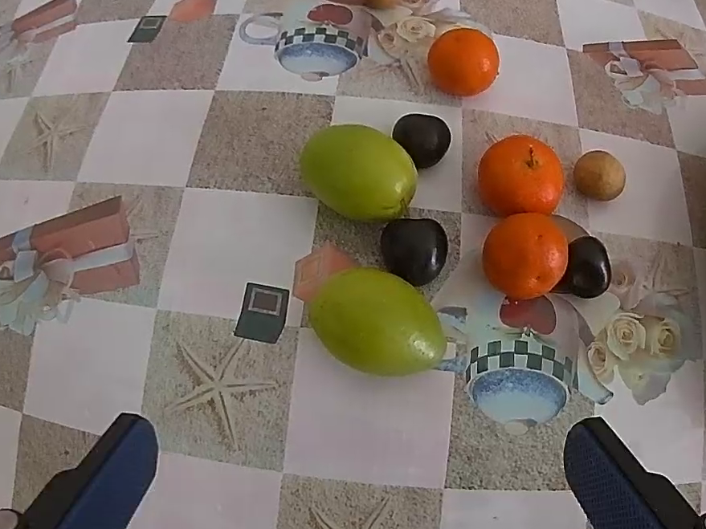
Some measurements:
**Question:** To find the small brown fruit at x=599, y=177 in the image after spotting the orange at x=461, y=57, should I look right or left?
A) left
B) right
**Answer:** B

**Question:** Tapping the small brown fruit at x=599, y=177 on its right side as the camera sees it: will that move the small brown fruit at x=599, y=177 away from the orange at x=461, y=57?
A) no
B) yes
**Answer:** A

